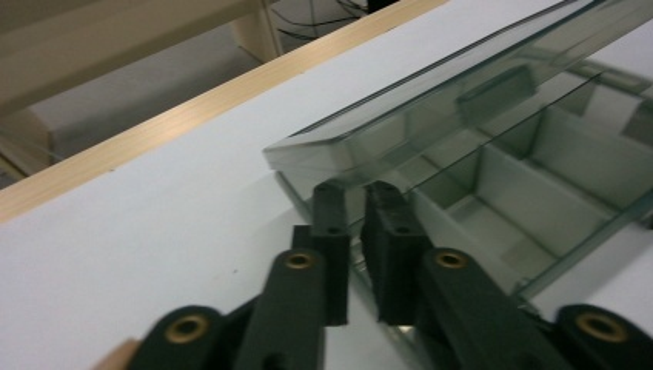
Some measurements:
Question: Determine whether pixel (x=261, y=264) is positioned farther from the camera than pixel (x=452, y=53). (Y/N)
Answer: N

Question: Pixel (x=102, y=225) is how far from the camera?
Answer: Approximately 247 mm

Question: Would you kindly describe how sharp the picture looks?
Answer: The image is rather soft and slightly blurry.

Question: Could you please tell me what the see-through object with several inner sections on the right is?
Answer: A clear compartment box

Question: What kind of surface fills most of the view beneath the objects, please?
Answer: A white tabletop with a wood-coloured edge

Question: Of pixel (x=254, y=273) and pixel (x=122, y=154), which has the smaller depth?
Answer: Pixel (x=254, y=273)

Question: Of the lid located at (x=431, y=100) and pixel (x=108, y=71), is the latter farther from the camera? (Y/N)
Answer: Y

